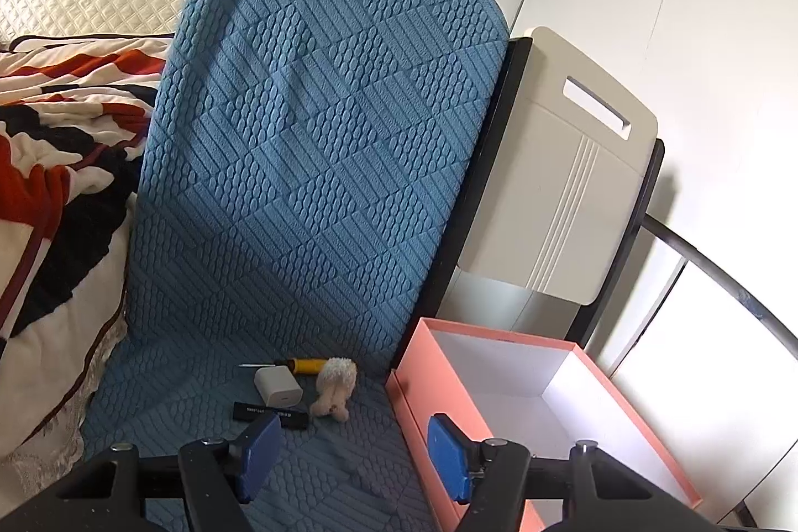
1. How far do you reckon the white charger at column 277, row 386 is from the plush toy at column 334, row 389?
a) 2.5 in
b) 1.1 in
a) 2.5 in
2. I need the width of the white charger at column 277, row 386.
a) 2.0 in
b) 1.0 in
a) 2.0 in
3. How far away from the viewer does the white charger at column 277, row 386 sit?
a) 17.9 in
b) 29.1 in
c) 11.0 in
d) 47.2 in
a) 17.9 in
